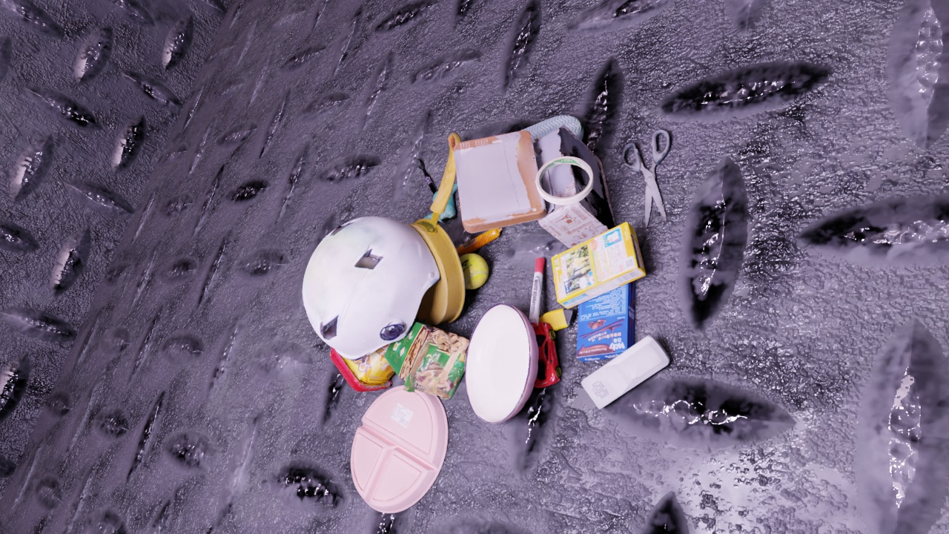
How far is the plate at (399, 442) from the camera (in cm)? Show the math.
Opposite edges: (397, 386), (397, 513)
True span across the line of sight ≈ 22.5 cm
Span in pixels = 513 − 386 = 127 px
Focal length ≈ 680 px
Depth = focal length × true span ÷ span in pixels = 680 × 22.5 ÷ 127 = 120.5 cm
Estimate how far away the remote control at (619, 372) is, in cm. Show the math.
Opposite edges: (588, 395), (662, 346)
True span across the line of sight ≈ 12.5 cm
Span in pixels = √((662 − 588)² + (395 − 346)²) = 89 px
Depth = focal length × true span ÷ span in pixels = 680 × 12.5 ÷ 89 = 95.5 cm
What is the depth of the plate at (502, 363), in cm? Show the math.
Opposite edges: (506, 304), (497, 423)
True span across the line of sight ≈ 19.0 cm
Span in pixels = √((506 − 497)² + (423 − 304)²) = 119 px
Depth = focal length × true span ÷ span in pixels = 680 × 19.0 ÷ 119 = 108.6 cm
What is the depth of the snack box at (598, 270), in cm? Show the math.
Opposite edges: (554, 283), (639, 247)
True span across the line of sight ≈ 14.3 cm
Span in pixels = √((639 − 554)² + (283 − 247)²) = 92 px
Depth = focal length × true span ÷ span in pixels = 680 × 14.3 ÷ 92 = 105.7 cm
